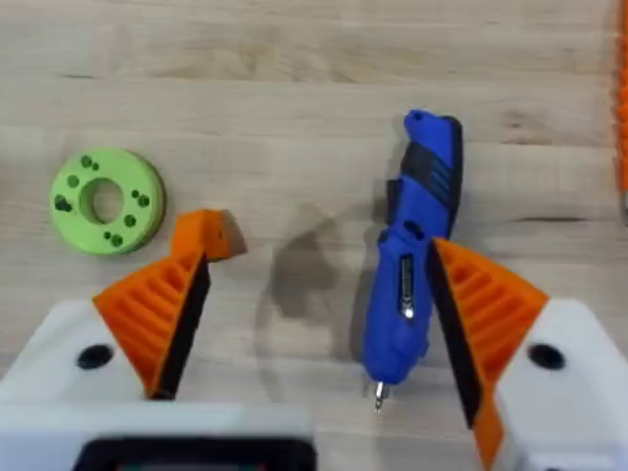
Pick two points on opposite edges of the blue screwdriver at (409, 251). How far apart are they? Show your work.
Real span ≈ 22.2 cm
Edge pixels: (375, 409), (439, 117)
Span in the image = √((439 - 375)² + (409 - 117)²) = 299 px
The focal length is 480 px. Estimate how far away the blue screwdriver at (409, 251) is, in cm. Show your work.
Distance from the camera = focal length · real span / span in the image = 480 · 22.2 / 299 = 35.6 cm
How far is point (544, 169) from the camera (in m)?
0.376
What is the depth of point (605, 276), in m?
0.370
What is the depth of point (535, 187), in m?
0.376
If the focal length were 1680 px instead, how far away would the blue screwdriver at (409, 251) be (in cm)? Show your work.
Distance from the camera = focal length · real span / span in the image = 1680 · 22.2 / 299 = 124.7 cm
